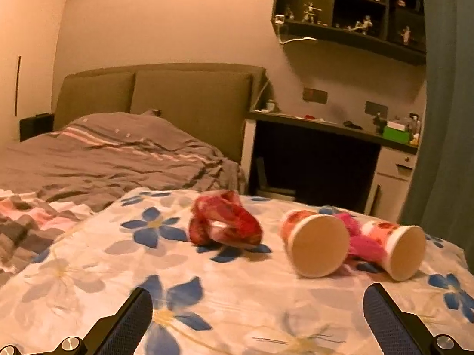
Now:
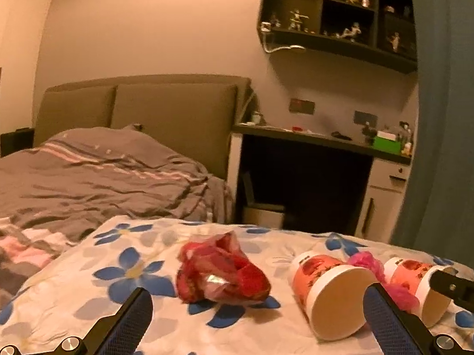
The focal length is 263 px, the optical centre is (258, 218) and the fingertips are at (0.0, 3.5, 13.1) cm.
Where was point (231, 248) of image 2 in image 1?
[233, 201]
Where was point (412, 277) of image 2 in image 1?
[383, 234]
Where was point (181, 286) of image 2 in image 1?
[192, 231]
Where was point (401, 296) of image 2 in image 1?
[373, 248]
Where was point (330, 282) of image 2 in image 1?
[305, 224]
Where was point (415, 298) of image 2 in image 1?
[384, 250]
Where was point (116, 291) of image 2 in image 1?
[139, 236]
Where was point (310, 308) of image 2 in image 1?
[290, 246]
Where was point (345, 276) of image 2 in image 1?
[318, 221]
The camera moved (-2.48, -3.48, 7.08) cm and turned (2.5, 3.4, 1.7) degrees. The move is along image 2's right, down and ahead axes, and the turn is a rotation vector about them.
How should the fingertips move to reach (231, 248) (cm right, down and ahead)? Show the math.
In image 1: (233, 201)
Lens distortion: small
Corrected for the turn = (233, 201) rotated by (-2.5, -3.4, -1.7) degrees = (217, 213)
Parallax in y = 213 - 248 = -35 px
Pixels from centre = 213 - 218 = -5 px
Depth = (focal length · move down - pixels from centre · move ahead) / parallax = (263 · (-3.48) - (-5) · 7.08) / (-35) = (-915.24 - (-35.4)) / (-35) = -879.84 / (-35) = 25.1 cm
Right of the camera = (x - centre x) · depth / focal length = (231 - 258) · 25.1 / 263 = -2.6 cm
Down from the camera = (y - centre y) · depth / focal length = (248 - 218) · 25.1 / 263 = 2.9 cm
From the fingertips = (right, down, depth) - fingertips = (-2.6, 2.9, 25.1) - (0.0, 3.5, 13.1) = (-2.6, -0.6, 12.0) cm
Between the fingers? no
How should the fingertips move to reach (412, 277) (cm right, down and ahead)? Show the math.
In image 1: (383, 234)
Lens distortion: too large to triangulate
Depth ≈ 24.0 cm
Right of the camera ≈ 16.4 cm
Down from the camera ≈ 6.3 cm
From the fingertips = (right, down, depth) - fingertips = (16.4, 6.3, 24.0) - (0.0, 3.5, 13.1) = (16.4, 2.8, 10.9) cm
Between the fingers? no
